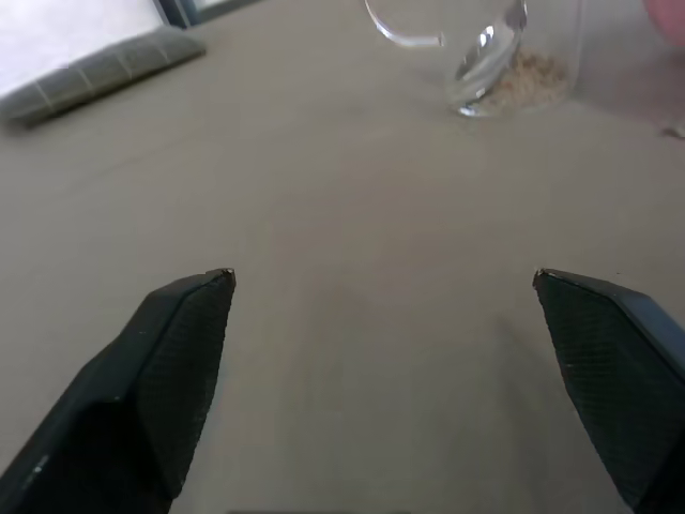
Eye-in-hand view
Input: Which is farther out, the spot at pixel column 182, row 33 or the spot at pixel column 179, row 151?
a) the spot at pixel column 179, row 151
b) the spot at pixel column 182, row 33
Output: b
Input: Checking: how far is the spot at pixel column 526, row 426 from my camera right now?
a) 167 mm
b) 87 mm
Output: b
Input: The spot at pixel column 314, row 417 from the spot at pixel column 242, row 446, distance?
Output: 18 mm
